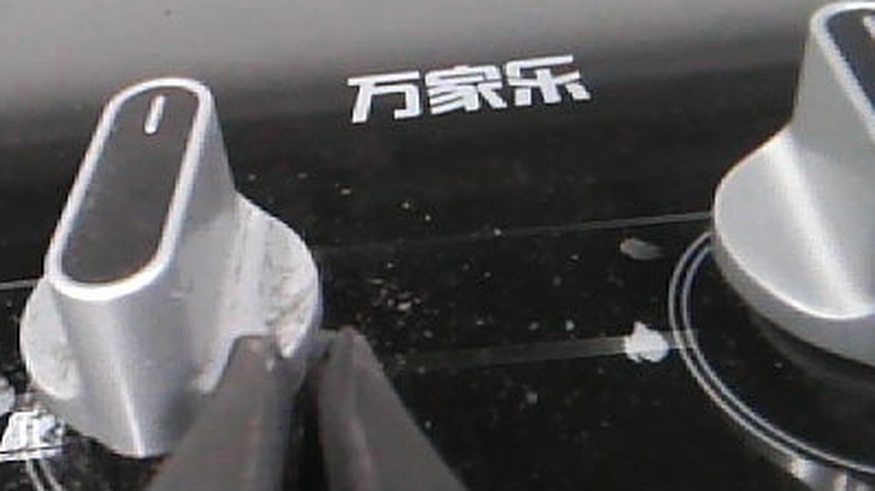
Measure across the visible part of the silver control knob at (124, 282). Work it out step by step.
Physical size ≈ 4.0 cm
Edges: (20, 347), (254, 204)
Apparent size = √((254 − 20)² + (347 − 204)²) = 274 px
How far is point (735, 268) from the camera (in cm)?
15.1
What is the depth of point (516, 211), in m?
0.19
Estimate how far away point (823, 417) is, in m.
0.15
